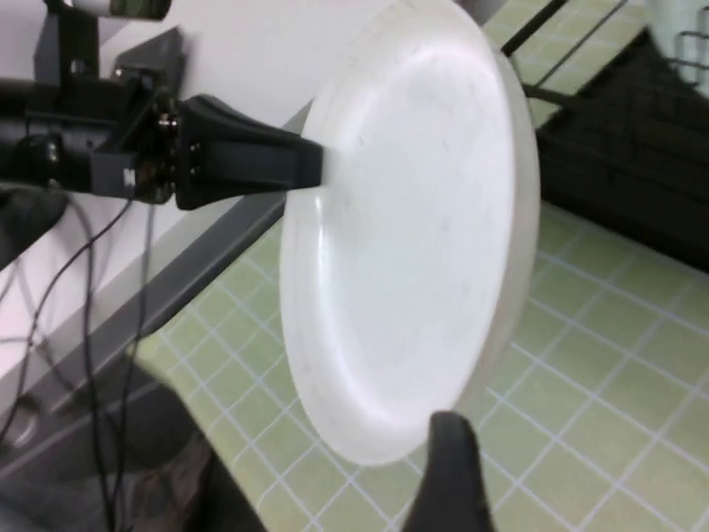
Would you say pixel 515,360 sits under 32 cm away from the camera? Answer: no
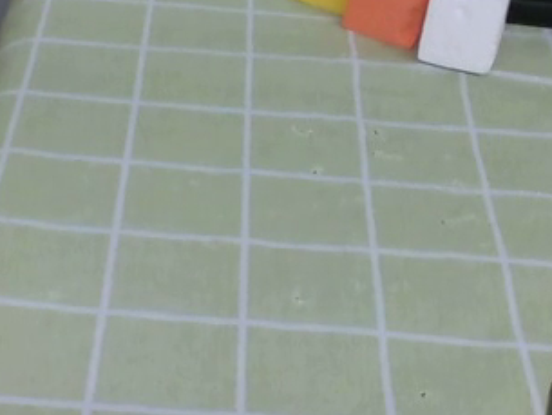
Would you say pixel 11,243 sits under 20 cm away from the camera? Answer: no
